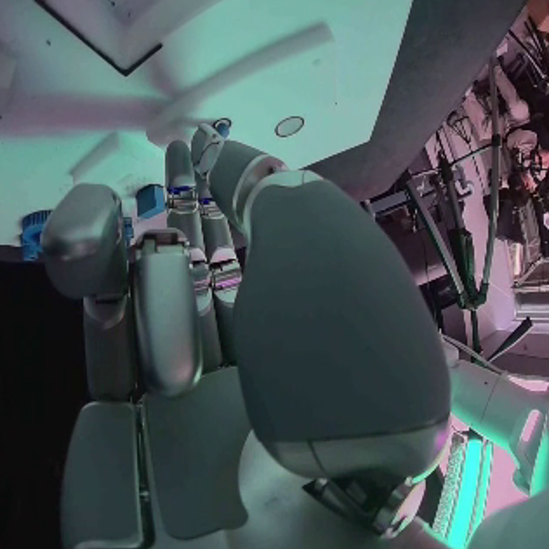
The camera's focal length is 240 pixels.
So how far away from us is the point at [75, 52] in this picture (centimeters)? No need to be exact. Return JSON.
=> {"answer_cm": 5}
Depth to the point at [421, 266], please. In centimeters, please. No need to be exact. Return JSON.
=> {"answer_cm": 136}
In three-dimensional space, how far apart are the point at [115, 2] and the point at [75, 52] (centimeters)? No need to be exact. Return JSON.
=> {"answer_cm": 3}
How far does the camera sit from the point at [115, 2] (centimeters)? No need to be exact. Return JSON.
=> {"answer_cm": 5}
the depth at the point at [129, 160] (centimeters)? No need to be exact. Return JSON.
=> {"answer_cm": 13}
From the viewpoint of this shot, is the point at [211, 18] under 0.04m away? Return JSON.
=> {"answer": false}
